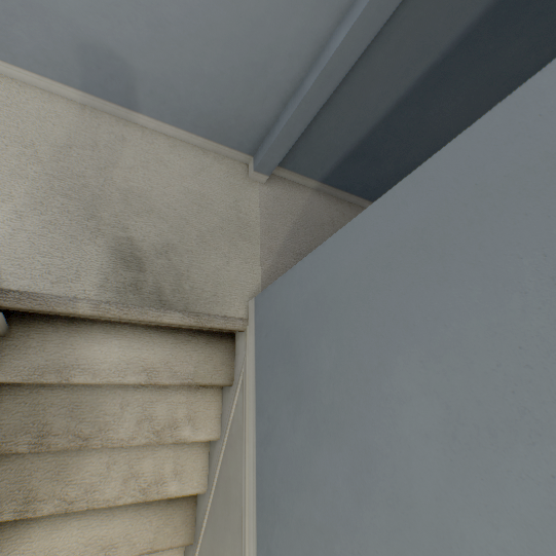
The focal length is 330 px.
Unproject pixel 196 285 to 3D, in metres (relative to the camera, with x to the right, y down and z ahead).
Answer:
(-0.42, 0.03, 1.74)

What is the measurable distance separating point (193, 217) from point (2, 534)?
1727 mm

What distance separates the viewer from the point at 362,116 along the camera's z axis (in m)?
1.95

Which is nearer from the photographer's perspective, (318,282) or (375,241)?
(375,241)

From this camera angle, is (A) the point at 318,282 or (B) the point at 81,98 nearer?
(A) the point at 318,282

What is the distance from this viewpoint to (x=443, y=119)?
1988 millimetres

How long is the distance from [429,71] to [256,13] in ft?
3.12

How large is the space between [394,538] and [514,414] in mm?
446

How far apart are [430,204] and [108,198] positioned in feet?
5.01

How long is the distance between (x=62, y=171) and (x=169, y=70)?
737 millimetres

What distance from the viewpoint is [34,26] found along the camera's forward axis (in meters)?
1.47

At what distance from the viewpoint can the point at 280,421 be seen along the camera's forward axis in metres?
1.35

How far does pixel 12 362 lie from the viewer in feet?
4.59

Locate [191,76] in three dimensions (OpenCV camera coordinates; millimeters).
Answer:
(-451, -1059, 1701)

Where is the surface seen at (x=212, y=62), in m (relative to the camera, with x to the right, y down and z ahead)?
(-0.33, -1.09, 1.64)

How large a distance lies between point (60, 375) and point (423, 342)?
4.83 ft

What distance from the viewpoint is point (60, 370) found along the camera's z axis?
146 cm

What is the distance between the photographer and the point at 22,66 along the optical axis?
1.63 m

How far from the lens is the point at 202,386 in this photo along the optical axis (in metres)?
1.90

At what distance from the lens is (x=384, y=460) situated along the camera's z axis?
34.3 inches

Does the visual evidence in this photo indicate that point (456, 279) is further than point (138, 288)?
No

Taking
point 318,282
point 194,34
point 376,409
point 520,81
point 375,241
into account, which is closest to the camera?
point 376,409

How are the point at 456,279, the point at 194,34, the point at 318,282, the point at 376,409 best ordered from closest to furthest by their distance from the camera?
the point at 456,279 → the point at 376,409 → the point at 318,282 → the point at 194,34
